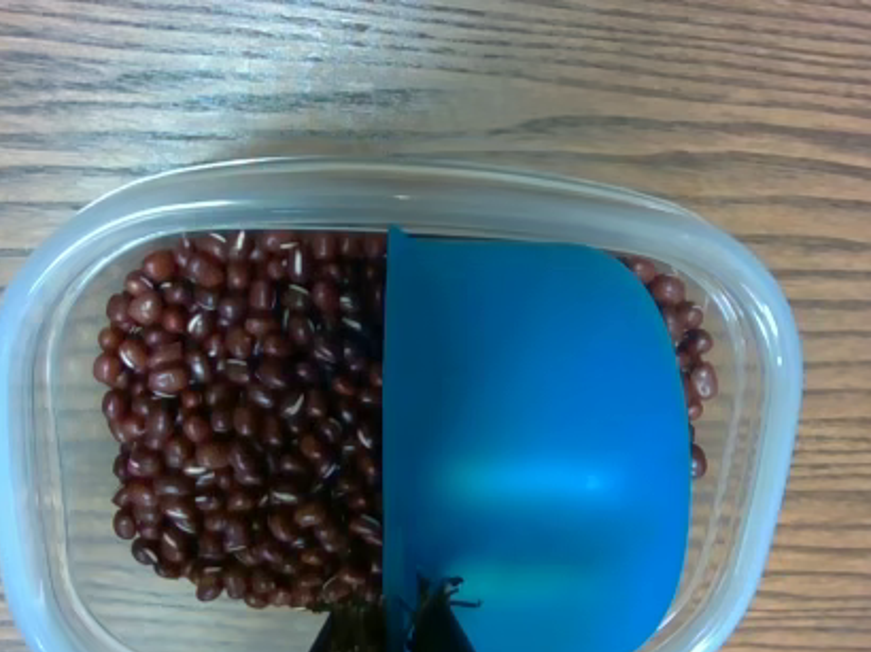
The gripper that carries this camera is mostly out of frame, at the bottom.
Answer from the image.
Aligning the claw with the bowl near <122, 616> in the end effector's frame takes 92 mm to the left and 88 mm down.
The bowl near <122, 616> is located 158 mm from the end effector's fingertips.
